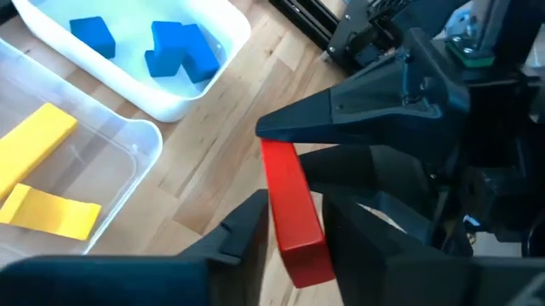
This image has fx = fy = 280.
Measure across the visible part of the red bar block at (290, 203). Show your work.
Actual size ≈ 6.2 cm
Edge pixels: (272, 140), (313, 285)
Apparent size = √((313 - 272)² + (285 - 140)²) = 151 px
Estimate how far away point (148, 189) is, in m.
0.288
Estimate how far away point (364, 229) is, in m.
0.072
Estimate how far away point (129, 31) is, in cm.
31.7
